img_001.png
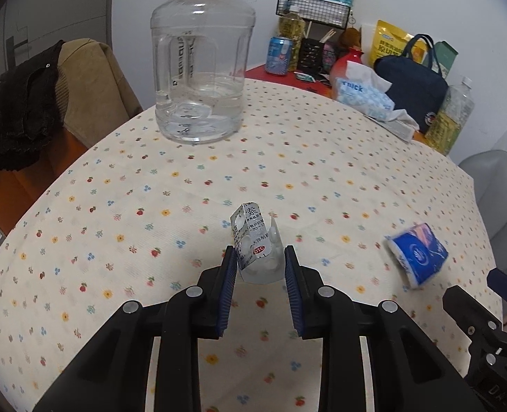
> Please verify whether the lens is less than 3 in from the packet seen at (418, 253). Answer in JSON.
{"result": false}
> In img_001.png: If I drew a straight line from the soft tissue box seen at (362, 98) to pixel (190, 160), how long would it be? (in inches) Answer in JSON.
{"result_in": 15.1}
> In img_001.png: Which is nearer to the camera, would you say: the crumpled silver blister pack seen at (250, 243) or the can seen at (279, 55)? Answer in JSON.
{"result": "crumpled silver blister pack"}
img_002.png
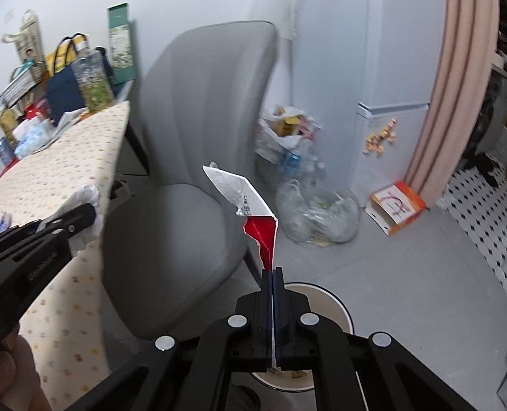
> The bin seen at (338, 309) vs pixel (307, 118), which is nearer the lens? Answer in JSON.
{"result": "bin seen at (338, 309)"}
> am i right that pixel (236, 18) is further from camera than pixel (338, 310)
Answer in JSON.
{"result": true}
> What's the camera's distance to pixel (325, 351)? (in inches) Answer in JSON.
{"result_in": 2.3}
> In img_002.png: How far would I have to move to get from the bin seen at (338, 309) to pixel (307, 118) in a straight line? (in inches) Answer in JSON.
{"result_in": 35.3}
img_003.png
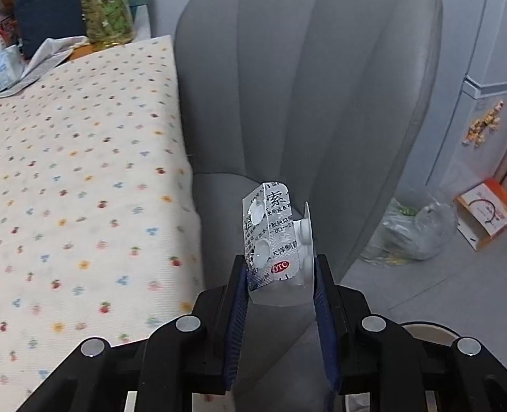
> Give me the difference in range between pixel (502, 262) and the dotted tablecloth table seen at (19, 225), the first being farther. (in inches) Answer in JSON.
{"result_in": 27.6}
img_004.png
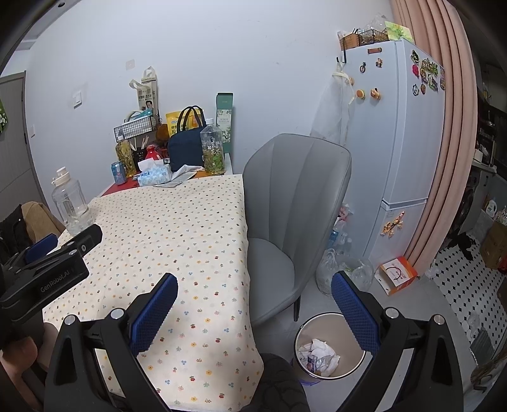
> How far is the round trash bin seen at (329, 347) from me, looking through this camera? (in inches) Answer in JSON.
{"result_in": 24.9}
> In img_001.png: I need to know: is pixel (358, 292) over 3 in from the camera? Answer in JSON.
{"result": true}
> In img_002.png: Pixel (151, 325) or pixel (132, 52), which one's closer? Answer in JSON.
{"result": "pixel (151, 325)"}
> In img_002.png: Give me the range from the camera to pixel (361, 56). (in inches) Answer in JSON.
{"result_in": 23.6}
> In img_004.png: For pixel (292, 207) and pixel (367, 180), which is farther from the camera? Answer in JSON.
{"result": "pixel (367, 180)"}
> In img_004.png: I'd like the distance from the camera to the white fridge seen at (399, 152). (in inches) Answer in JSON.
{"result_in": 26.6}
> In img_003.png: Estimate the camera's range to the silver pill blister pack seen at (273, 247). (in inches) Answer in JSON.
{"result_in": 4.4}
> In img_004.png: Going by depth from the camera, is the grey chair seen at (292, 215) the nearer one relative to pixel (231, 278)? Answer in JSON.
{"result": false}
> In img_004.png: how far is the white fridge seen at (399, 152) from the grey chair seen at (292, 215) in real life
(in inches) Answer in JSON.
{"result_in": 23.9}
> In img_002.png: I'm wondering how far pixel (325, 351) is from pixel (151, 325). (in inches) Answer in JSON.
{"result_in": 19.9}
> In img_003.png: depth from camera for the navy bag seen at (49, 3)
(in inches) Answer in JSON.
{"result_in": 16.6}
